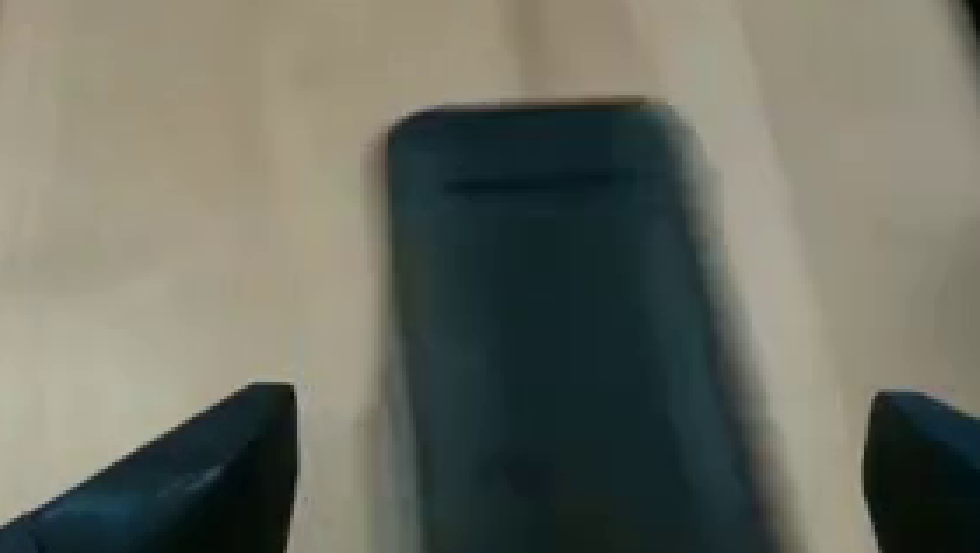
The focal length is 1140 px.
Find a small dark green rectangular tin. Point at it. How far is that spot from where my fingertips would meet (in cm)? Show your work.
Where the fingertips would meet: pixel (559, 443), depth ≈ 11.0 cm
Small dark green rectangular tin: pixel (575, 474), depth ≈ 9.5 cm
Ahead = object depth - fingertip depth = 9.5 - 11.0 = -1.5 cm
Right of the fingertips ≈ 0.0 cm
Down from the fingertips ≈ 0.0 cm
Straight-line distance = sqrt(ahead^2 + right^2 + down^2) = sqrt((-1.5)^2 + 0.0^2 + 0.0^2) = 1.5 cm
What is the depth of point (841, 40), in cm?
23.2
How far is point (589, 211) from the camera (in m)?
0.11
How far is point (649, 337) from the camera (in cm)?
10.1
